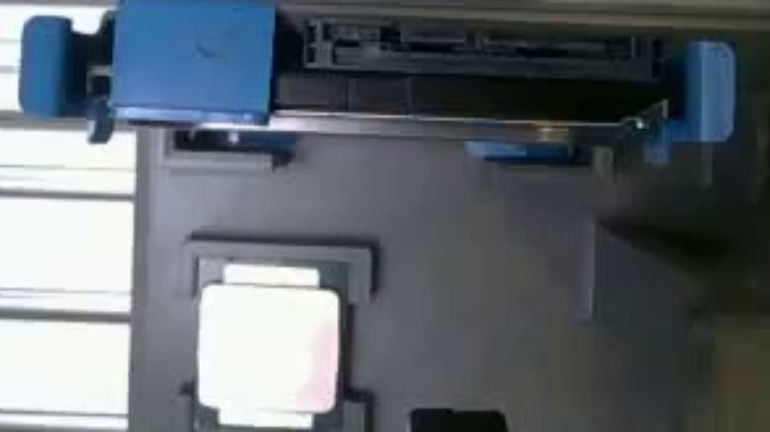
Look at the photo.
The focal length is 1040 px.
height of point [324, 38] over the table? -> It's 15.5 centimetres up.
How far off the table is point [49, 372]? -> It's 0.0 centimetres up.
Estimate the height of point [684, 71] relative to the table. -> Its height is 16.0 centimetres.
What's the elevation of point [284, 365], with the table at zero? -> It's 2.2 centimetres up.
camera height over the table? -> The camera is at 32.8 centimetres.
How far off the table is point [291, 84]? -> Its height is 15.7 centimetres.
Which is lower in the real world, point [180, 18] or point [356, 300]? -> Point [356, 300] is lower.
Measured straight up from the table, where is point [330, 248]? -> Its height is 1.8 centimetres.
